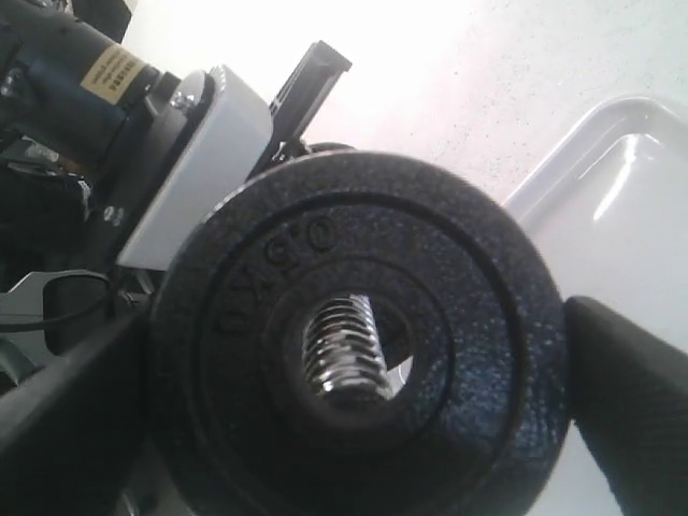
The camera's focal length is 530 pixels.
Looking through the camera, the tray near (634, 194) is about 11.6in away.
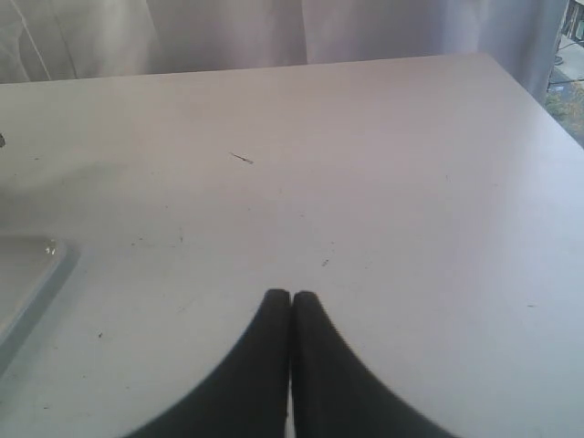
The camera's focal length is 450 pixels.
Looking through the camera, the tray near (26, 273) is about 14.7in away.
